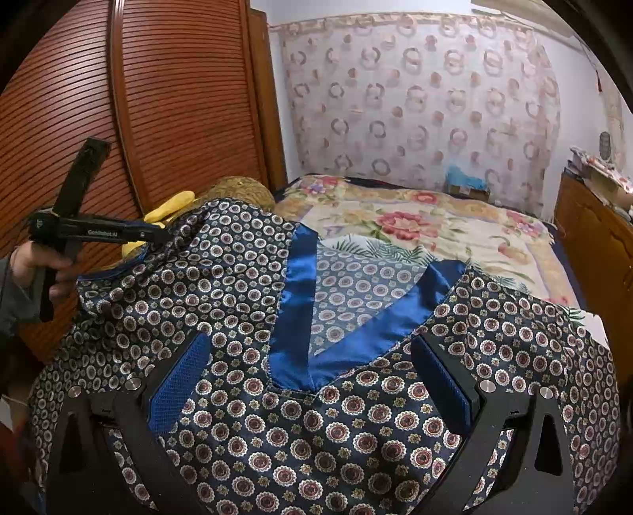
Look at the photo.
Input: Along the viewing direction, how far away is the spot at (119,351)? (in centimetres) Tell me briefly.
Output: The camera is 18.4cm from the spot at (119,351).
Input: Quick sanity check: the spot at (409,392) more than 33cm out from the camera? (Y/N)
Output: N.
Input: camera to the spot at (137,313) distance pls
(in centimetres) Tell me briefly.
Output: That's 20.0cm.
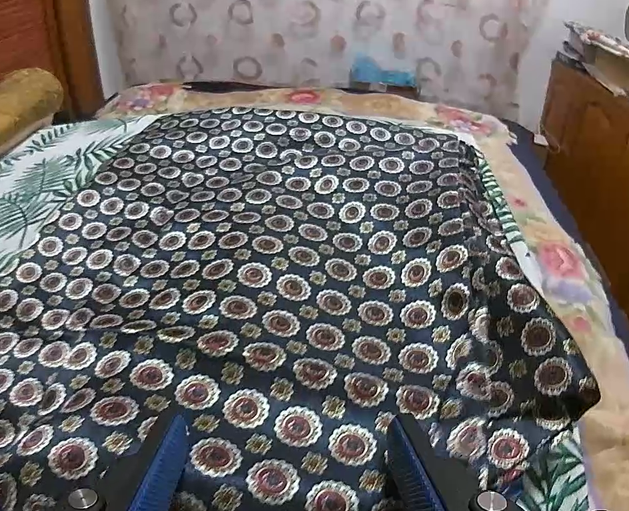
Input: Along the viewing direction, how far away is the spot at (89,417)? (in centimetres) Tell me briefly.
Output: The camera is 12.3cm from the spot at (89,417).
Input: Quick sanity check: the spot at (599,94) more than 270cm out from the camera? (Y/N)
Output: N.
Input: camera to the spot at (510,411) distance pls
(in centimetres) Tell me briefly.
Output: That's 12.4cm.
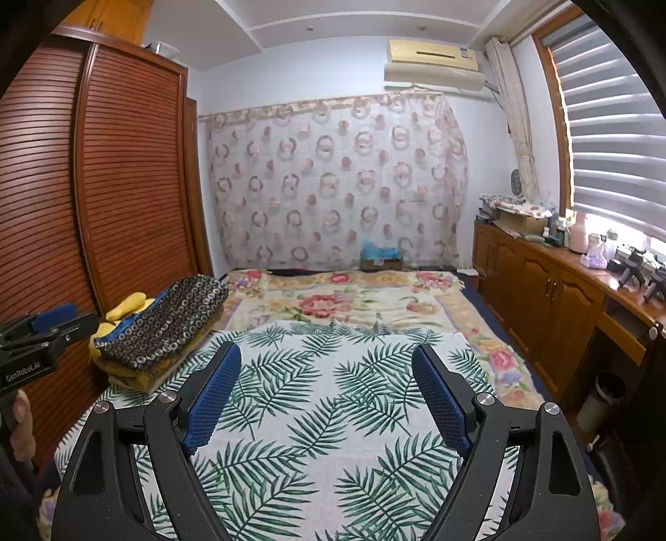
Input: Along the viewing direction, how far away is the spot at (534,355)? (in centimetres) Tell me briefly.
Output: The camera is 110.0cm from the spot at (534,355).
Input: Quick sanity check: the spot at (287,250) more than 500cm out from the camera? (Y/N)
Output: N.
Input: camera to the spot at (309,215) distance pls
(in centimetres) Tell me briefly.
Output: That's 215.1cm.
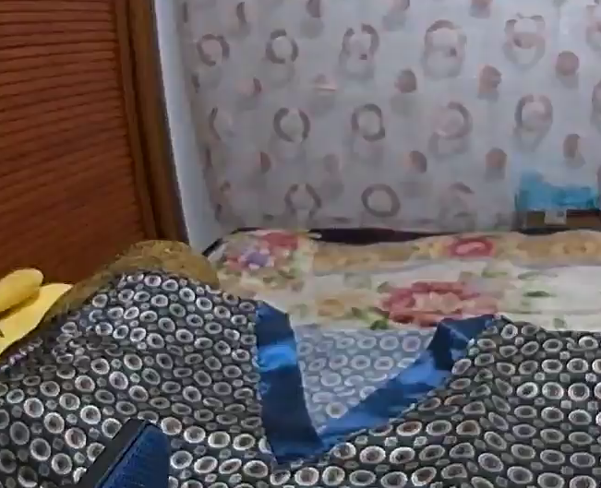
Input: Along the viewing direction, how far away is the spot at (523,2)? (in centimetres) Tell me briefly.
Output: The camera is 181.2cm from the spot at (523,2).
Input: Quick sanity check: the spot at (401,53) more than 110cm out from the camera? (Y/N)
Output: Y.
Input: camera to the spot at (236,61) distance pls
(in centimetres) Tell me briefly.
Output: That's 224.0cm.
